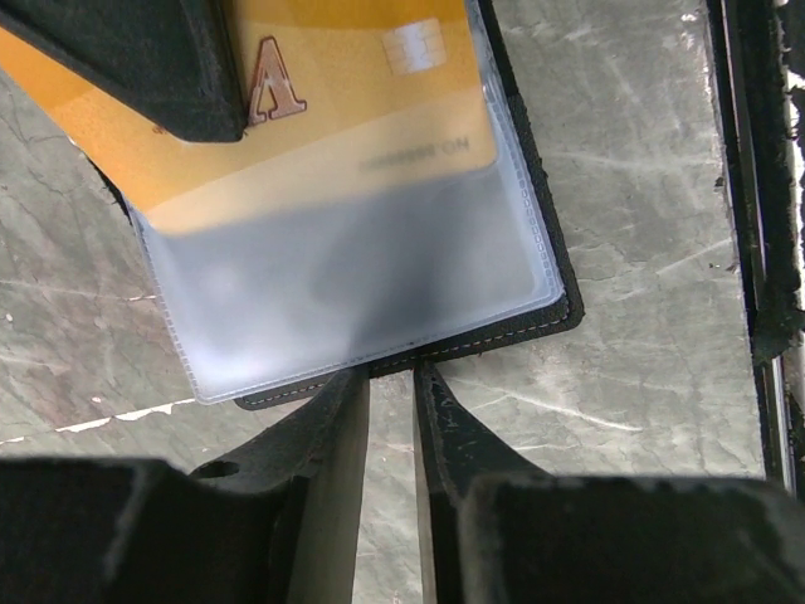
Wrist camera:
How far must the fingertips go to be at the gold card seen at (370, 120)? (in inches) Roughly 2.6 inches
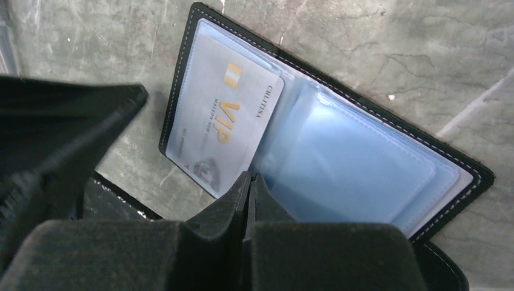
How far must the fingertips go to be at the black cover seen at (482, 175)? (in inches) Roughly 4.1 inches
